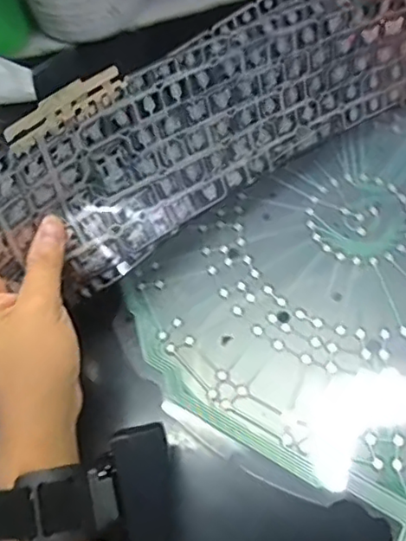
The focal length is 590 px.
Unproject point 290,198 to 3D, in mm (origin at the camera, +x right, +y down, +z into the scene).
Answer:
(65, -54, 437)

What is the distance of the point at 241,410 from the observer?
1.220 feet

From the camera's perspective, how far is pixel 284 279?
409 millimetres

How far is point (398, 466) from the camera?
352 millimetres

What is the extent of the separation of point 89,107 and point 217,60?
86mm

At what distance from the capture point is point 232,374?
0.383 m

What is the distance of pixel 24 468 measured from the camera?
11.55 inches

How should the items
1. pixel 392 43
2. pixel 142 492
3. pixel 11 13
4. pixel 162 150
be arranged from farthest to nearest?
pixel 11 13
pixel 392 43
pixel 162 150
pixel 142 492

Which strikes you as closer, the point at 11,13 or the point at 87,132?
the point at 87,132

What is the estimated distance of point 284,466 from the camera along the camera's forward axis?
13.94 inches

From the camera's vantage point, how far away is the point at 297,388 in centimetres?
37.7

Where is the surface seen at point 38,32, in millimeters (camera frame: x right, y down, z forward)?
(-158, -229, 536)

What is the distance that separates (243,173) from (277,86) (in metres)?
0.062

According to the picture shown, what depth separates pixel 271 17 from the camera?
13.71 inches

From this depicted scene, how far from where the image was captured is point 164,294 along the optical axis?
0.413 m

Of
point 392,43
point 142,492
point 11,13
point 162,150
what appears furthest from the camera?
point 11,13

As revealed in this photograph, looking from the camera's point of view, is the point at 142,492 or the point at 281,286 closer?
the point at 142,492

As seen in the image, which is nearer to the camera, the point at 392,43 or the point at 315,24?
the point at 315,24

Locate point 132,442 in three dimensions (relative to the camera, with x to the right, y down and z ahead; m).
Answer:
(-0.038, 0.091, 0.324)

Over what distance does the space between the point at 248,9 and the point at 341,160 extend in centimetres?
14.6

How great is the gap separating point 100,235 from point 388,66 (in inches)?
9.37

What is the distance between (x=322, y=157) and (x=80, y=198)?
0.656 feet

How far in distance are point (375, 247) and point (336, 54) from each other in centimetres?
13.4
